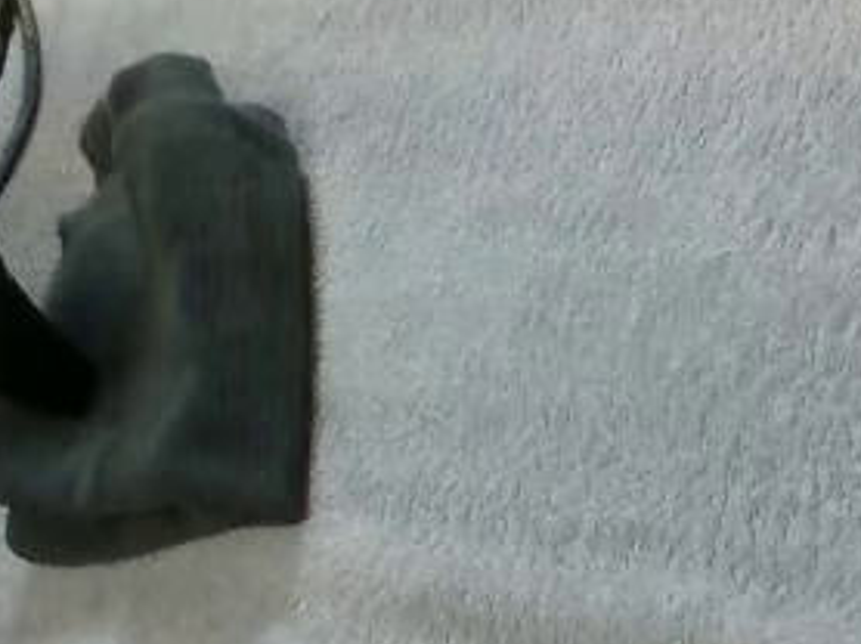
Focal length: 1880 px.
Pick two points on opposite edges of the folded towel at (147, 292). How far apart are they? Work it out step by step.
Actual size ≈ 16.6 cm
Edges: (136, 553), (158, 55)
Size in the image = √((158 - 136)² + (553 - 55)²) = 498 px
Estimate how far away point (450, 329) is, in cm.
51.0
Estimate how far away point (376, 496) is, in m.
0.514
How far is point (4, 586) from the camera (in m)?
0.622
